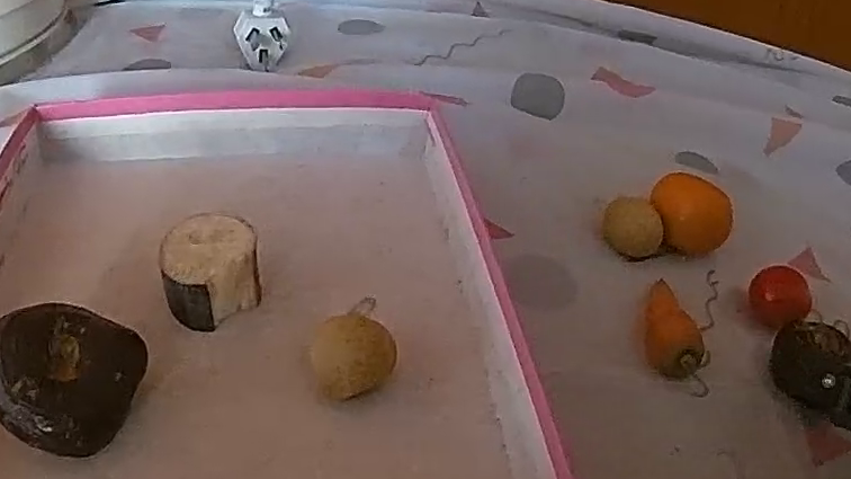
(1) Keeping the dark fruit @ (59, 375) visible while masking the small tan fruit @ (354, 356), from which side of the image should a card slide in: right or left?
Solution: right
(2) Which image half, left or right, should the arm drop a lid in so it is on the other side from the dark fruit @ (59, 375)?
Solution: right
